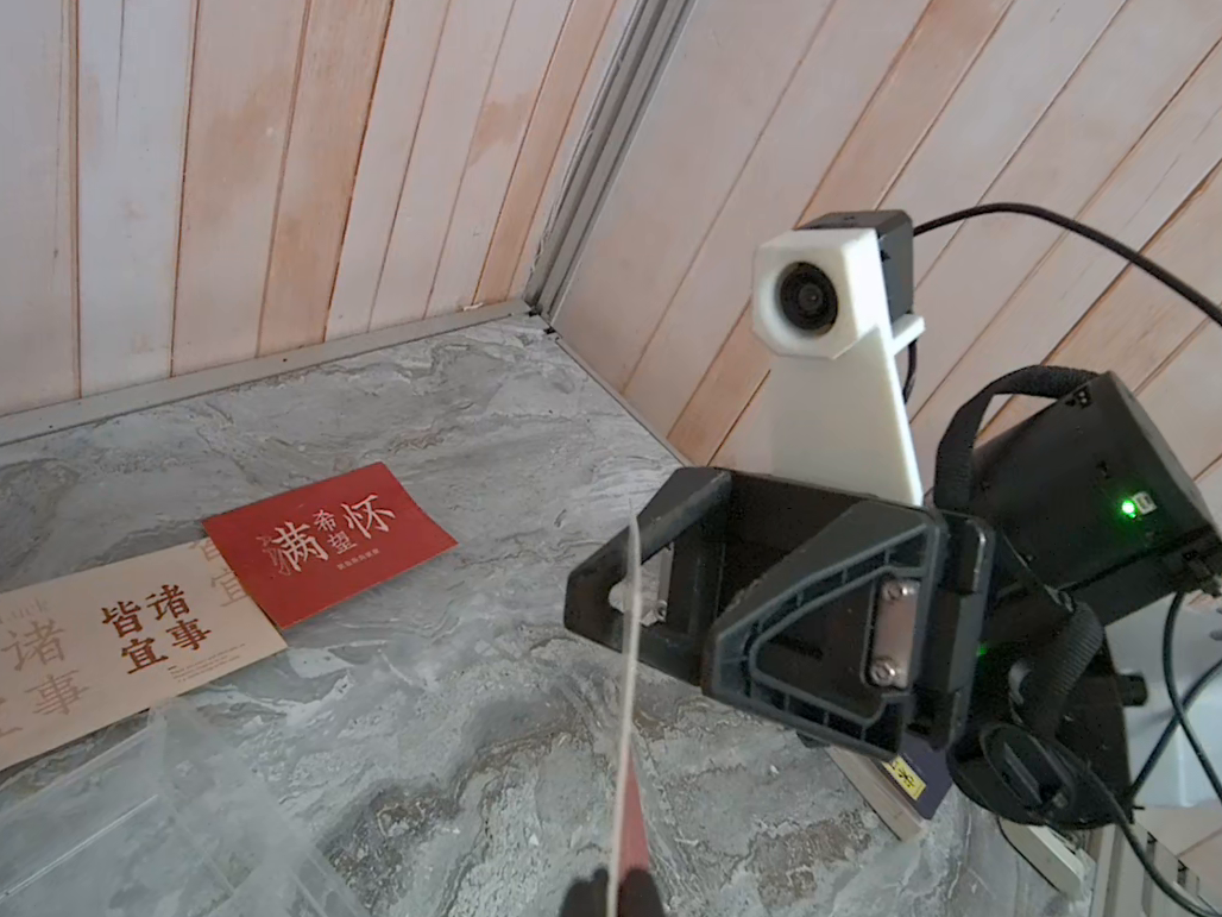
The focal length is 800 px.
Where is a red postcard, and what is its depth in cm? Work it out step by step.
Position in the image: (334, 535)
Edge pixels: (239, 577), (408, 496)
Apparent size = sqrt((408 - 239)^2 + (577 - 496)^2) = 187 px
Actual size ≈ 12.5 cm
Depth = focal length * actual size / apparent size = 800 * 12.5 / 187 = 53.5 cm
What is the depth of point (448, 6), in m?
0.58
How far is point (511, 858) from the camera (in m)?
0.44
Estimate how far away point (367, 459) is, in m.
0.59
